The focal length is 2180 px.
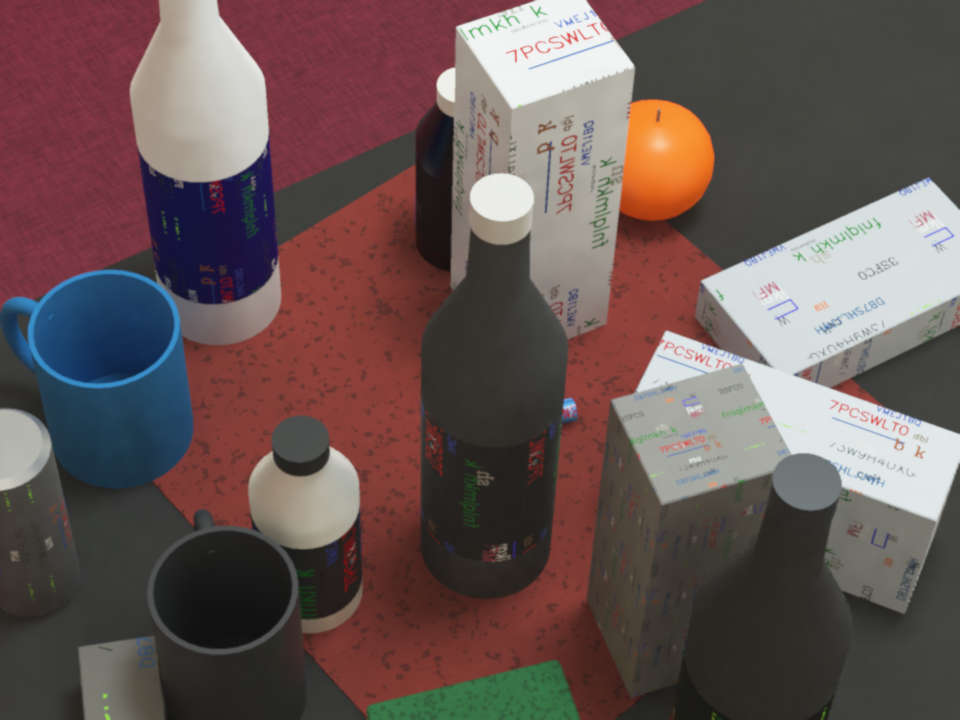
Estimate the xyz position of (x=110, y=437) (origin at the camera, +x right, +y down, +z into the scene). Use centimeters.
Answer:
(-21.1, 4.4, 124.7)

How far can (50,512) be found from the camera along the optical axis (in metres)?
1.170

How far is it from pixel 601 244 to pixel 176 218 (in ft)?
0.826

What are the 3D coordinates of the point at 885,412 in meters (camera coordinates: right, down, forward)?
(0.226, 0.029, 1.213)

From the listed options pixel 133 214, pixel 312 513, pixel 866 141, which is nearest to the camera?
pixel 312 513

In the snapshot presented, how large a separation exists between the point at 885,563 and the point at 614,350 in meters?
0.234

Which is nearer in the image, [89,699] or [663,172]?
[89,699]

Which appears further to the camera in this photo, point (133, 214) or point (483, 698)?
point (133, 214)

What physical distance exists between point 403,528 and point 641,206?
27.0 cm

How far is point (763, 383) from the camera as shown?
4.014ft

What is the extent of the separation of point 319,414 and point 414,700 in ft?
0.735

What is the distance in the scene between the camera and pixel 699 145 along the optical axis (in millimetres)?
1383

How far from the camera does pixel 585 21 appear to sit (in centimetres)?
121.1

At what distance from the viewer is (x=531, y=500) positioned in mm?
1180

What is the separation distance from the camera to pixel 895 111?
1494 millimetres

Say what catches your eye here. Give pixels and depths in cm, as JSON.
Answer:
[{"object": "mug", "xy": [108, 348], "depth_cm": 131.3}]

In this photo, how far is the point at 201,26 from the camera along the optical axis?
1173 millimetres

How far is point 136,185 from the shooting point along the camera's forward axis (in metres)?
2.416
